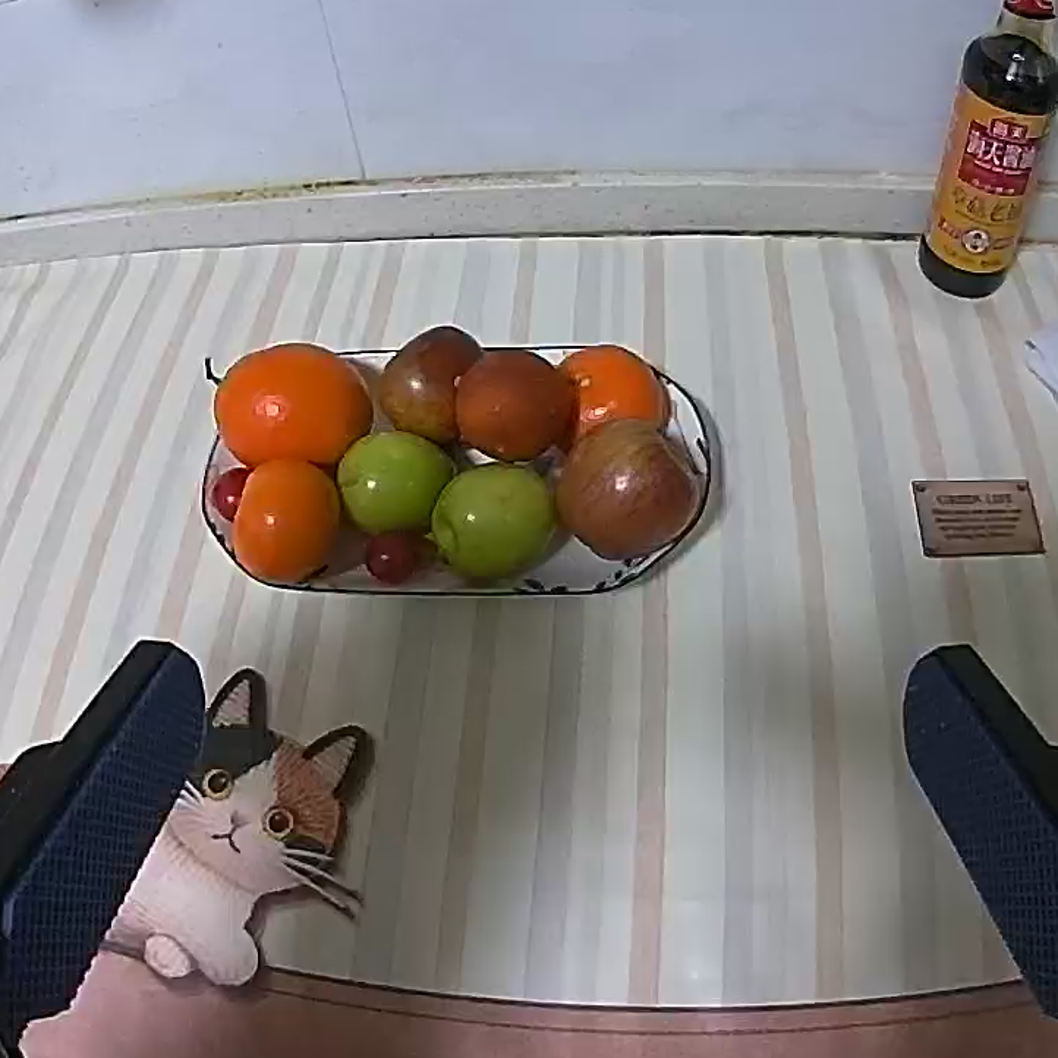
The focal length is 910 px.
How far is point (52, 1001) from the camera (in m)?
0.07
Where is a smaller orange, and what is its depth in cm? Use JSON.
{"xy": [617, 386], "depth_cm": 46.0}
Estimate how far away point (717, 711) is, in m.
0.41
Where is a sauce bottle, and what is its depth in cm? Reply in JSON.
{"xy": [1008, 94], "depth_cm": 44.2}
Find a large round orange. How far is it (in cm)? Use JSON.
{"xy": [292, 399], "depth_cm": 45.1}
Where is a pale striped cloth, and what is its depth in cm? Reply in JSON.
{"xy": [642, 796], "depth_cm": 38.4}
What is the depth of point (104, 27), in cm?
50.3
